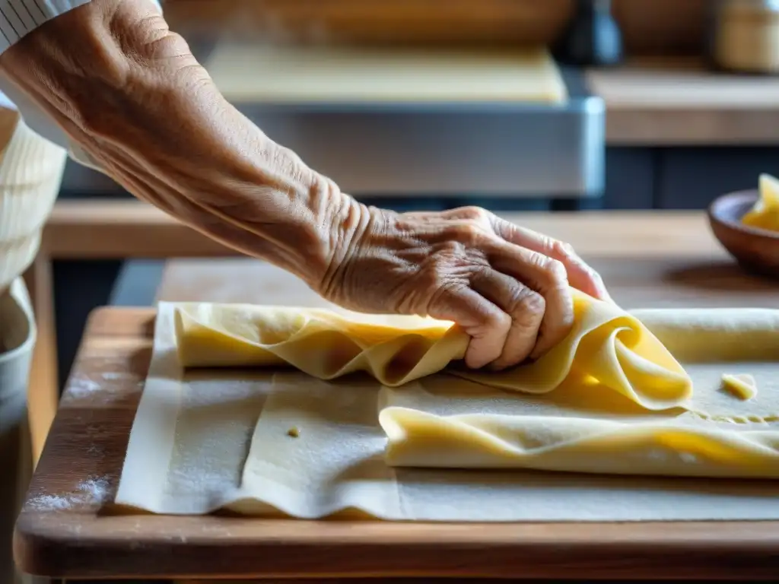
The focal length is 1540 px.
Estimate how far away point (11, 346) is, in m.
1.009
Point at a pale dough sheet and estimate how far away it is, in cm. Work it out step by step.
Position in the image: (383, 73)
Edges: (205, 67), (561, 79)
Apparent span = √((561 − 205)² + (79 − 67)²) = 356 px
Physical span ≈ 34.0 cm
Distance from the camera = focal length × physical span / apparent span = 1540 × 34.0 / 356 = 147.1 cm
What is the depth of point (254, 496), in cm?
74.1
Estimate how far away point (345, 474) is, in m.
0.770
